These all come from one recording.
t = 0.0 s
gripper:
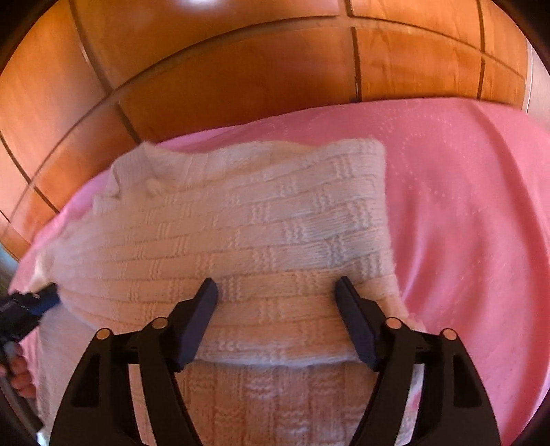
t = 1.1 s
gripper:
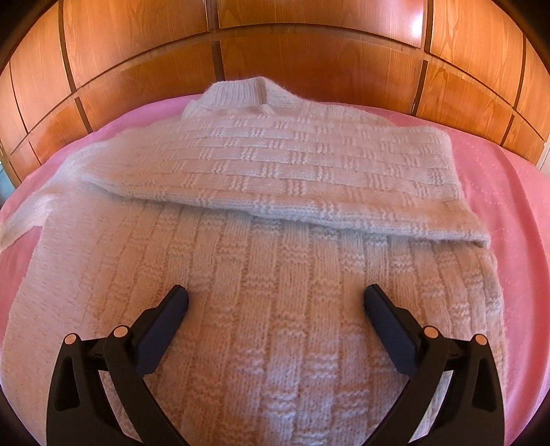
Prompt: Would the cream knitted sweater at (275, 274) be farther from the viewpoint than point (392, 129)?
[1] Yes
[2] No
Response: [2]

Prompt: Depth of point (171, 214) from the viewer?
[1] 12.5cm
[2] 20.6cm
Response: [1]

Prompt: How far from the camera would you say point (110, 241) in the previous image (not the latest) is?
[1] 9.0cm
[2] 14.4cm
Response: [2]

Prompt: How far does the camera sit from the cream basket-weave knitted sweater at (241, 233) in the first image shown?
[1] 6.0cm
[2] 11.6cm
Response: [2]

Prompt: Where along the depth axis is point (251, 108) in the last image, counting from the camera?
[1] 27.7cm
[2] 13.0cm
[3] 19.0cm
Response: [3]

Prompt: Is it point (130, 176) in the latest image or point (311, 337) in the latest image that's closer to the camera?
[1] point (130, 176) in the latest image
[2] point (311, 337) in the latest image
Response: [2]

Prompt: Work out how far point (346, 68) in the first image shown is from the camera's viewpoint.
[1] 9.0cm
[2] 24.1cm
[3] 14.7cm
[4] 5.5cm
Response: [2]

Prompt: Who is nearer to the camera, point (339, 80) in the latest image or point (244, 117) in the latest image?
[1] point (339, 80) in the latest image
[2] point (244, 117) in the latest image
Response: [2]

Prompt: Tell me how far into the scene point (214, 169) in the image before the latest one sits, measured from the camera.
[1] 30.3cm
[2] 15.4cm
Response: [2]

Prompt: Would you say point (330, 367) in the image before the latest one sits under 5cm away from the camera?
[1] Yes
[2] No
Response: [2]

